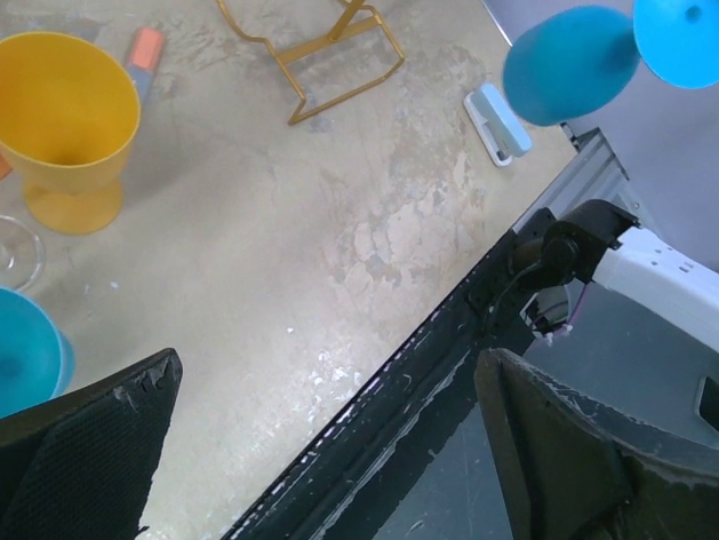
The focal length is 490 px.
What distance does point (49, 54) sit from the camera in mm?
297

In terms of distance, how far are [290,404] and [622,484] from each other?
43.1cm

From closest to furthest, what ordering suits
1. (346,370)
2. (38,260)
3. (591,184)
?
(38,260)
(346,370)
(591,184)

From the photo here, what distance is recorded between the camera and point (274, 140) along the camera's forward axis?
52.2cm

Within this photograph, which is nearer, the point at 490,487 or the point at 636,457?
the point at 636,457

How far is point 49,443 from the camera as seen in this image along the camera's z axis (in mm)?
85

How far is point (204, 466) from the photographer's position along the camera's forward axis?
436mm

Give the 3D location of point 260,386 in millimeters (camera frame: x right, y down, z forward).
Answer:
(-95, 111, 471)

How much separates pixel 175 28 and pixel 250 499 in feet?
1.518

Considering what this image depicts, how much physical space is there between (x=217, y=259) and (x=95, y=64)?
20.6 cm

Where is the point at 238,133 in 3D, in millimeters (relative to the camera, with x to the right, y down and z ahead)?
(-124, -139, 504)

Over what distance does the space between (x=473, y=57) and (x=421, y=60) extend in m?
0.094

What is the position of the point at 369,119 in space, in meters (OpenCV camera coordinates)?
(0.012, -0.177, 0.583)

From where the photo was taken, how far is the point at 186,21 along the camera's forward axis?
0.500m

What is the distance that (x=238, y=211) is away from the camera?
1.611 ft

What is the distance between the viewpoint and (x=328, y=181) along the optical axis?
0.543 meters

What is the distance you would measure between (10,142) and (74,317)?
0.156 m

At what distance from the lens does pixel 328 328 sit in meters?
0.514

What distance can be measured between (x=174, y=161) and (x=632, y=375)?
0.671 m

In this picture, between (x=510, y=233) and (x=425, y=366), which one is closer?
(x=425, y=366)

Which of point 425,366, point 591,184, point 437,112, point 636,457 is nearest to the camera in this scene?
point 636,457

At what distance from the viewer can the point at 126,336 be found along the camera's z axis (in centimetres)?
42.6

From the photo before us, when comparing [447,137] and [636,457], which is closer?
[636,457]
